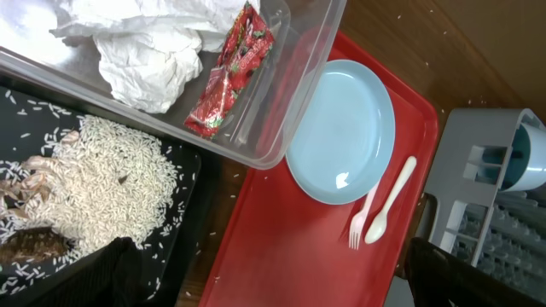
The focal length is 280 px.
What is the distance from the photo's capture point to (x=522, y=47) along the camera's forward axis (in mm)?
472

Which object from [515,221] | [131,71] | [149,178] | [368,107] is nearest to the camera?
[131,71]

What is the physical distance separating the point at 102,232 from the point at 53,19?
0.186m

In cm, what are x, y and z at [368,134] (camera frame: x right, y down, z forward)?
(13.5, -2.9, 39.8)

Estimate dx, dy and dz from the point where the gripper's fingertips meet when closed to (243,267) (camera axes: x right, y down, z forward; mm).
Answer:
(-35, 100, 232)

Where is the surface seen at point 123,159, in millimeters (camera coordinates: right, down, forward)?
(-140, 4, 256)

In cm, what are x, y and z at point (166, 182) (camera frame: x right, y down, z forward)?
(-10.8, 2.9, 27.8)

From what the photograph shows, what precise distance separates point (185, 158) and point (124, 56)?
0.352 feet

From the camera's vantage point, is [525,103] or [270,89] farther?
[525,103]

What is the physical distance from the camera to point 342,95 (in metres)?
0.369

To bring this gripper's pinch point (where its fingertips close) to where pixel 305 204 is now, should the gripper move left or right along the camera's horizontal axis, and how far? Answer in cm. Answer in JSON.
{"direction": "right", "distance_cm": 4.3}

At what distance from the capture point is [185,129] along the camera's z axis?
0.896ft

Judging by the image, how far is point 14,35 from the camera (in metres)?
0.215

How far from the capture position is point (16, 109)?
21.9 centimetres

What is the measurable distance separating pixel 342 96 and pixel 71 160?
309 millimetres

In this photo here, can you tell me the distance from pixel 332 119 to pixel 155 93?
21.8 centimetres

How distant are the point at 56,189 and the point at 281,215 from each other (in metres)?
0.229

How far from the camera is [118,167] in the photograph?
255 millimetres

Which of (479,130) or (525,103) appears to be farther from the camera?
(525,103)

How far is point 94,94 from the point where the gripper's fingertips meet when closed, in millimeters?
140

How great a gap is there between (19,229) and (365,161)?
0.385m

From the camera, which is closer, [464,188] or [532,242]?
[464,188]

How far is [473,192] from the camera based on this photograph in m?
0.421

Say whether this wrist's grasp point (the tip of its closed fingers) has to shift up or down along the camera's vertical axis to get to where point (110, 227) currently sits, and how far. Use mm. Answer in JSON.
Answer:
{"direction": "down", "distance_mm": 34}

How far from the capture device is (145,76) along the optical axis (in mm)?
243

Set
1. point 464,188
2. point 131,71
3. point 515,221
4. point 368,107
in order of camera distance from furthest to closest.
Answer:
point 515,221 > point 464,188 > point 368,107 > point 131,71

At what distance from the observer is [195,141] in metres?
0.185
